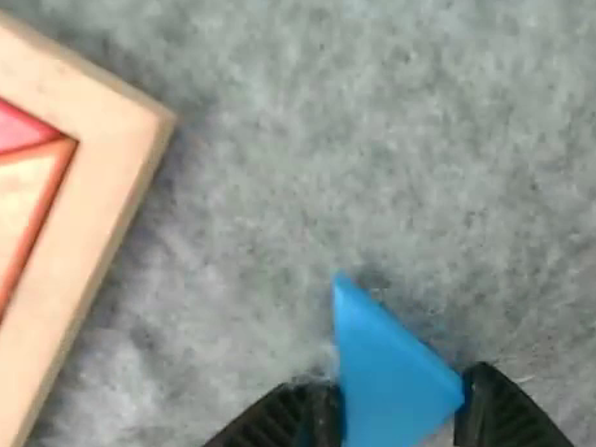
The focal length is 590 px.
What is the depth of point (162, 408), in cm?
11.8
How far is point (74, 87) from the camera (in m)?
0.088
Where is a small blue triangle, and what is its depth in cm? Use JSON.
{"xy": [386, 373], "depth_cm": 11.0}
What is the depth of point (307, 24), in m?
0.096
